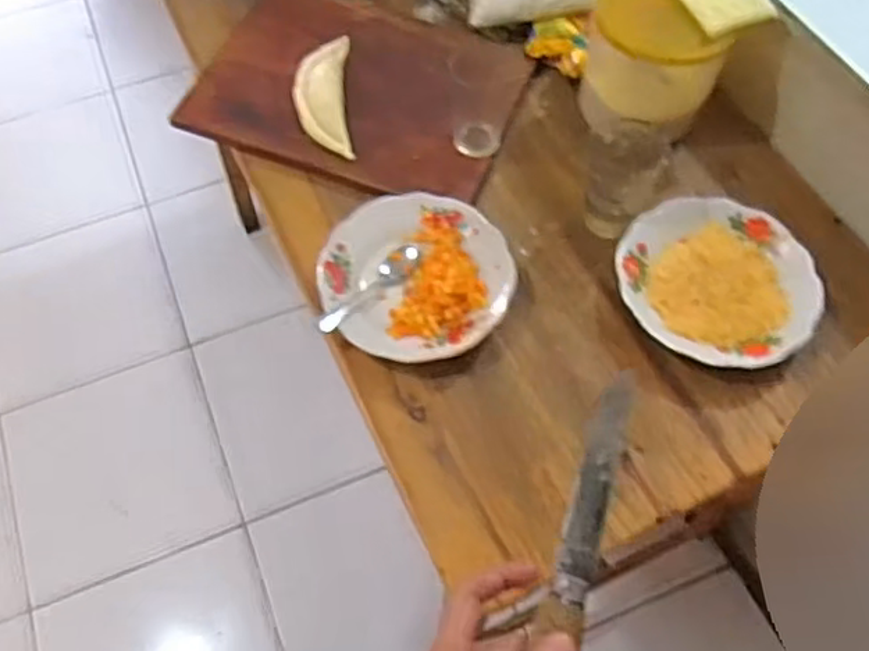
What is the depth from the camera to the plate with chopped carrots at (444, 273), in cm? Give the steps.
Opposite edges: (315, 279), (518, 279)
Real span across the line of sight: about 22.3 cm
Span in the image = 518 - 315 = 203 px
Focal length: about 820 px
Distance = focal length * real span / span in the image = 820 * 22.3 / 203 = 90.1 cm
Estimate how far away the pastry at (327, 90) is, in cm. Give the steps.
Opposite edges: (344, 34), (349, 160)
Real span across the line of sight: about 16.0 cm
Span in the image = sqrt((349 - 344)^2 + (160 - 34)^2) = 126 px
Distance = focal length * real span / span in the image = 820 * 16.0 / 126 = 104.1 cm
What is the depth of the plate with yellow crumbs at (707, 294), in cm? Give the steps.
Opposite edges: (617, 285), (824, 285)
Real span across the line of sight: about 22.4 cm
Span in the image = 824 - 617 = 207 px
Distance = focal length * real span / span in the image = 820 * 22.4 / 207 = 88.7 cm
